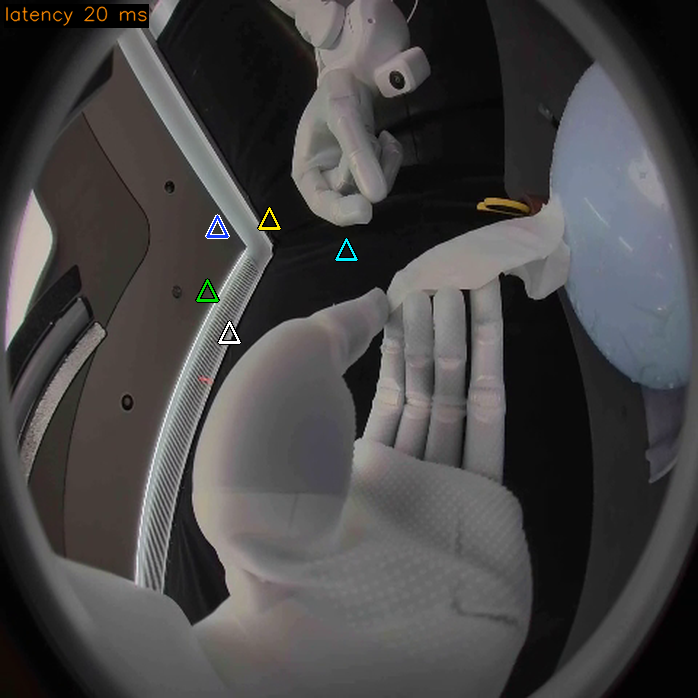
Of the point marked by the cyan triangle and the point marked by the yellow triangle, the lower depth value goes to the point marked by the cyan triangle.
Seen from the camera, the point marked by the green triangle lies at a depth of 111.2 cm.
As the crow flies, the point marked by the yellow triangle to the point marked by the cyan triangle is 82.1 cm.
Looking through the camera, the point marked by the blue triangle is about 110.7 cm away.
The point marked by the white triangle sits 127.8 cm from the camera.
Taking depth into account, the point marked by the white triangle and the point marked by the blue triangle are 62.6 cm apart.
